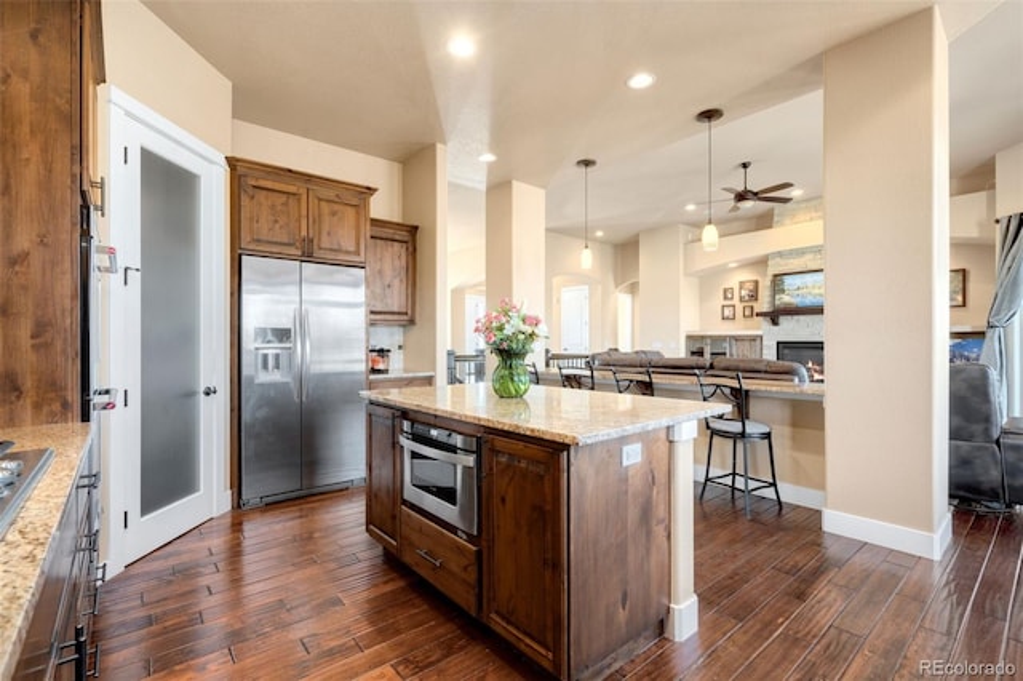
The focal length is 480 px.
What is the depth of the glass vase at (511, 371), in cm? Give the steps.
Endpoints: (510, 350), (510, 398)
Physical span ≈ 26.1 cm
Span in the image = 398 − 350 = 48 px
Distance from the camera = focal length × physical span / span in the image = 480 × 26.1 / 48 = 261.0 cm
